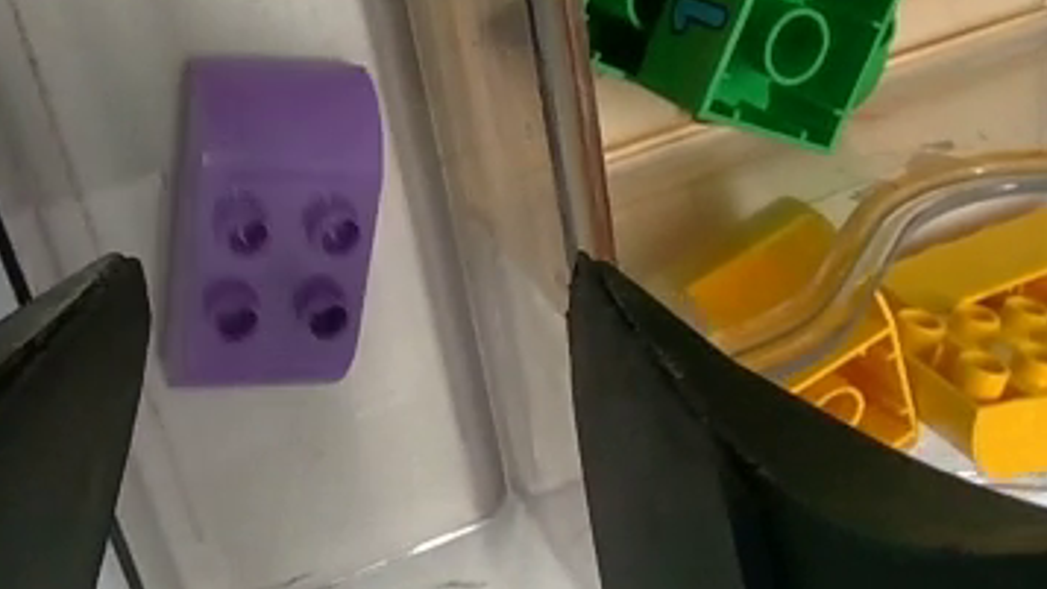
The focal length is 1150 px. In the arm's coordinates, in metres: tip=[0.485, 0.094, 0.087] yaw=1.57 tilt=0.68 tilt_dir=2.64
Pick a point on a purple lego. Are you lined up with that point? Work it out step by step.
Purple lego: at (271, 221)
Spot straight below the gripper: (263, 180)
Offset right in the picture ≈ 0.001 m
Offset up in the picture ≈ -0.007 m
Picture right, in the arm's axes = (cos(yaw), sin(yaw)) = (cos(1.57), sin(1.57)) = (0.001, 1.000)
Picture up, in the arm's axes = (-sin(yaw), cos(yaw)) = (-1.000, 0.001)
Move = offset right × picture right + offset up × picture up = 0.001 × (0.001, 1.000) + (-0.007) × (-1.000, 0.001) = (0.007, 0.001) m
New position = tip + move = (0.485, 0.094) + (0.007, 0.001) = (0.492, 0.095) m
Distance to move = √(0.007² + 0.001²) = 0.007 m
Lined up (within 0.02 m)? 0.007 < 0.02, so yes
